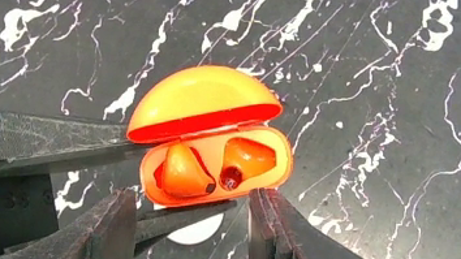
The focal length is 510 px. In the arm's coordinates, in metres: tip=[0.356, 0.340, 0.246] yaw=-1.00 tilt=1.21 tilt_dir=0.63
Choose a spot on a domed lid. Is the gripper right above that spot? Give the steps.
Domed lid: pixel (198, 99)
Going straight down, the gripper lands at: (196, 204)
Gap right in the picture: about 0.004 m
Gap up in the picture: about 0.026 m
Picture right, in the arm's axes = (cos(yaw), sin(yaw)) = (cos(-1.00), sin(-1.00)) = (0.540, -0.841)
Picture up, in the arm's axes = (-sin(yaw), cos(yaw)) = (0.841, 0.540)
Move = gap right * picture right + gap up * picture up = 0.004 * (0.540, -0.841) + 0.026 * (0.841, 0.540) = (0.024, 0.011) m
Goal = tip + move = (0.356, 0.340) + (0.024, 0.011) = (0.380, 0.351) m
Length of the move = sqrt(0.024^2 + 0.011^2) = 0.026 m
Lined up (within 0.02 m)? 0.026 >= 0.02, so no
